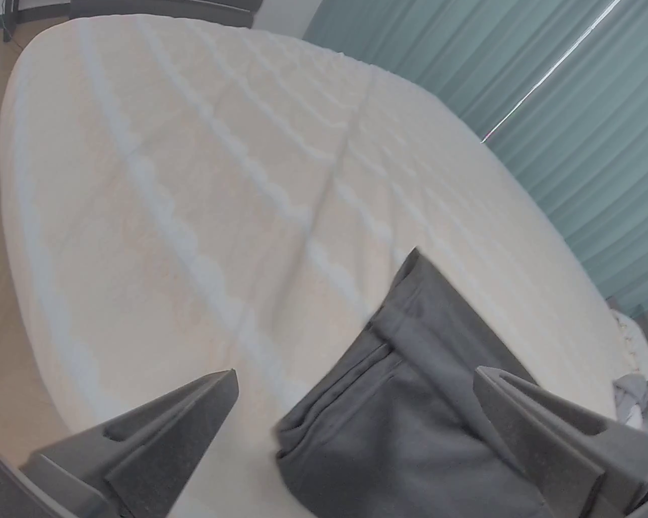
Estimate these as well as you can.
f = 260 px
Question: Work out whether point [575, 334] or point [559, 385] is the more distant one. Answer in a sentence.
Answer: Of the two, point [575, 334] and point [559, 385], the farther is point [575, 334].

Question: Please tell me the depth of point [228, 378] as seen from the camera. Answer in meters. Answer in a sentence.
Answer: Point [228, 378] appears at a camera distance of 0.093 m.

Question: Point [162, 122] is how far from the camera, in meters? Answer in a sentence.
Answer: Point [162, 122] sits 0.176 m from the camera.

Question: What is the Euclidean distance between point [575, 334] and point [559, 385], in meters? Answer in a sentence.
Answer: The estimated distance from point [559, 385] to point [575, 334] is 0.237 m.

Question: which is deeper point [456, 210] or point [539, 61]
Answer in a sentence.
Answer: Comparing how far point [456, 210] and point [539, 61] are from the camera, the farther is point [539, 61].

